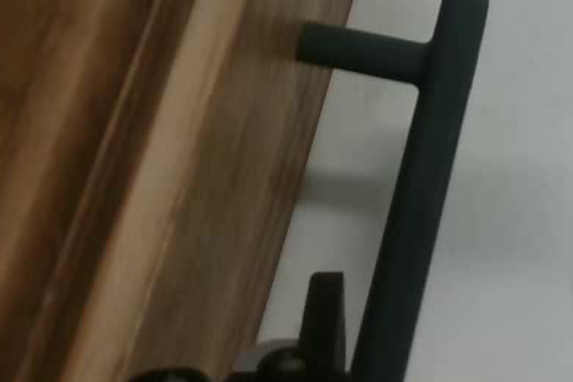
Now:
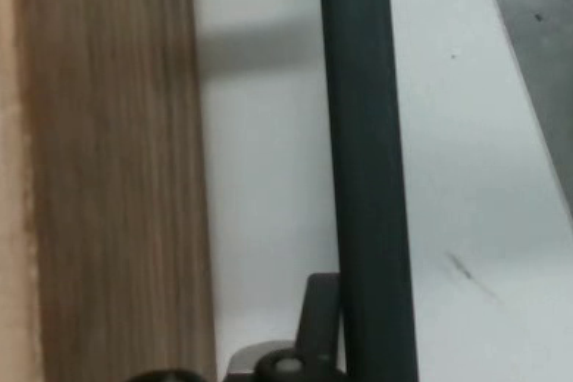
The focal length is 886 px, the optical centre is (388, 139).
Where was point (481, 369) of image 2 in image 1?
out of view
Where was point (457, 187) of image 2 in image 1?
out of view
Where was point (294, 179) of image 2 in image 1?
out of view
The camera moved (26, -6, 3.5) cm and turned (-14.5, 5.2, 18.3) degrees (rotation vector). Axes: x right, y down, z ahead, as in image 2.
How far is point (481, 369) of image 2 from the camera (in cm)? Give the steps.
Match in image 1: out of view, so can't triangulate
Depth by eye: about 24.3 cm
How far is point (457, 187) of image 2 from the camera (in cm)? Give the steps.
Match in image 1: out of view, so can't triangulate
Depth by eye: about 24.6 cm
